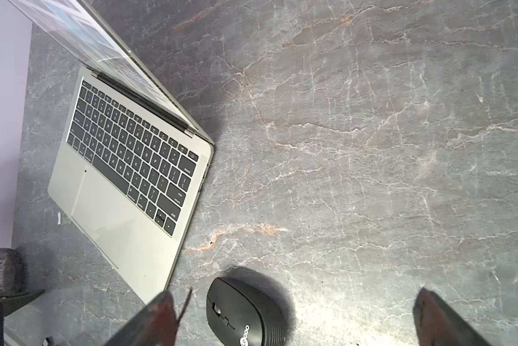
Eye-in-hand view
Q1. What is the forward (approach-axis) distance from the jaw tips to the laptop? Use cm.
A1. 26.6

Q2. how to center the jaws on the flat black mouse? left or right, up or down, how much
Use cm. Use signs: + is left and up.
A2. [4.5, -16.3]

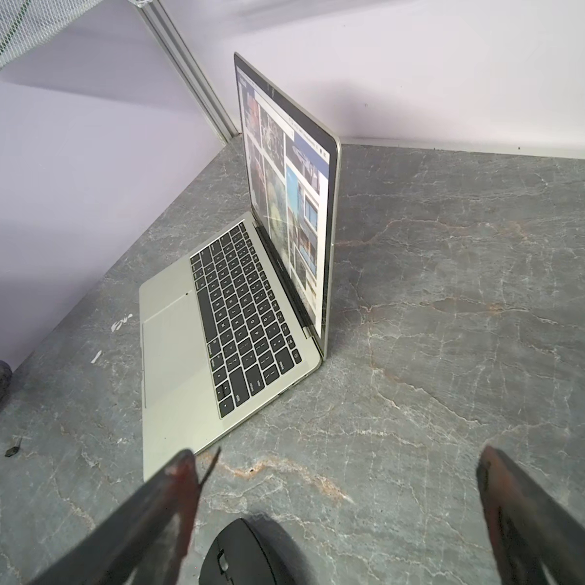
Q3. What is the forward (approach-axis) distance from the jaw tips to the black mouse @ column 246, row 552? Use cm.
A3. 7.6

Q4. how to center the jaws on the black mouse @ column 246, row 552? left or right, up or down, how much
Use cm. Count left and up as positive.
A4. [7.1, -19.6]

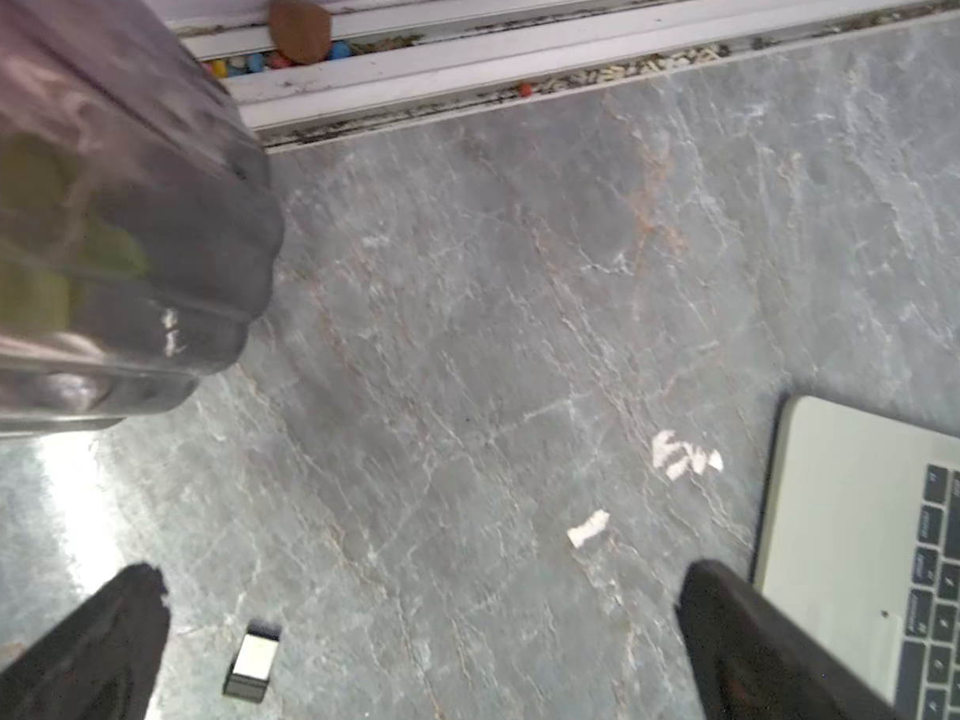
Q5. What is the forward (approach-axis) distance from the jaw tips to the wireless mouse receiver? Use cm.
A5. 4.8

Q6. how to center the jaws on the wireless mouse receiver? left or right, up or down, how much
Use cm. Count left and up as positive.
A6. [5.5, -10.3]

